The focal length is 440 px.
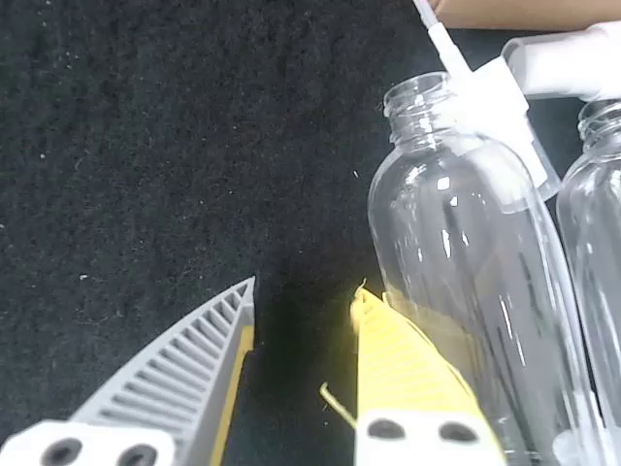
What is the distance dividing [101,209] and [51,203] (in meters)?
0.015

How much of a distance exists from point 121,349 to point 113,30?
0.328ft

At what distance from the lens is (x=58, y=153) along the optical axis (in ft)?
0.450

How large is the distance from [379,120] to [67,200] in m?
0.101

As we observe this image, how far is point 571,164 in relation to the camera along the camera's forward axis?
140 mm

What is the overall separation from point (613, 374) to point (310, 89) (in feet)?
0.398

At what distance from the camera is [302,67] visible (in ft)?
0.466

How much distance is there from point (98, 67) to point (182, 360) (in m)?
0.098

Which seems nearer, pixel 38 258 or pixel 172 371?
pixel 172 371

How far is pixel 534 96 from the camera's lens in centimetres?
13.3

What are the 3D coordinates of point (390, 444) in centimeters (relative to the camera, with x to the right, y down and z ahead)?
(1.5, 3.6, 7.4)

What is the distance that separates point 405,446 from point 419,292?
55 mm

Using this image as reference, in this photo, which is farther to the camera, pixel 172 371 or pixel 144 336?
pixel 144 336

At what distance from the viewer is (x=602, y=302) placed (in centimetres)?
12.7

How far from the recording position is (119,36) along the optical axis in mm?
141

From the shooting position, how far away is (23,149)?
13.7cm

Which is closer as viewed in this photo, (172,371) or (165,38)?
(172,371)

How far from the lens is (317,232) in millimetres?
138

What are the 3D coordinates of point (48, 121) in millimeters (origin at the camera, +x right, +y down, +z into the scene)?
(-78, -33, 138)

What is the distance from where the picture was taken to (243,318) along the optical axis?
11.3 cm

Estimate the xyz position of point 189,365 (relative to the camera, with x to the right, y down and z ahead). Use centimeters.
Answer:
(-2.3, 3.0, 9.5)
